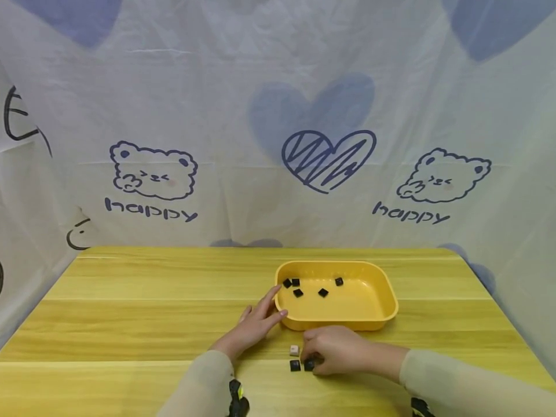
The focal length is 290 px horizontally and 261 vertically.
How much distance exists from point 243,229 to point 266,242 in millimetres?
80

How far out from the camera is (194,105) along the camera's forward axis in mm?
512

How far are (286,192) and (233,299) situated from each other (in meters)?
0.289

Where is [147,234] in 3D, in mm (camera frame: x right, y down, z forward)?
(-336, 74, 758)

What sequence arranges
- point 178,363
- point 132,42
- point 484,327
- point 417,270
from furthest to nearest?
point 417,270
point 484,327
point 178,363
point 132,42

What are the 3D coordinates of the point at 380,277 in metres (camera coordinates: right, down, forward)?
(0.226, 0.169, 0.635)

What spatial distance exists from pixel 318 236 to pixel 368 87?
42.4 centimetres

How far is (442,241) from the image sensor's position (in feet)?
2.549

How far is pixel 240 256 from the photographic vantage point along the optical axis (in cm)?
77.0

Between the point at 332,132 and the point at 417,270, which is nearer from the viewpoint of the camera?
the point at 332,132

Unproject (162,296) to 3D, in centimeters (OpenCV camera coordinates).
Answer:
(-25.9, 21.8, 65.5)

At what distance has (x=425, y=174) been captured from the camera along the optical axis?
0.631 meters

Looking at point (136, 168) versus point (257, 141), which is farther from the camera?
point (136, 168)

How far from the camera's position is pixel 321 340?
475 mm

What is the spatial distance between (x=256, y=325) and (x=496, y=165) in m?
0.609

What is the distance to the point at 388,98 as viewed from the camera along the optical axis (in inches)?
20.12

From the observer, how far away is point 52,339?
558 millimetres

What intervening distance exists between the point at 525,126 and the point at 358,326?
0.537 metres

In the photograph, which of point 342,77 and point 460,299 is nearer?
point 342,77

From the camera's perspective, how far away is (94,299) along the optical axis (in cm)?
64.0

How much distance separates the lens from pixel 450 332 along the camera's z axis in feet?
1.935

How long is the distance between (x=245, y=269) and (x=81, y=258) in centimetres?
42.1

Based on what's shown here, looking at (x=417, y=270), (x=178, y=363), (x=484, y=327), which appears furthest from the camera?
(x=417, y=270)
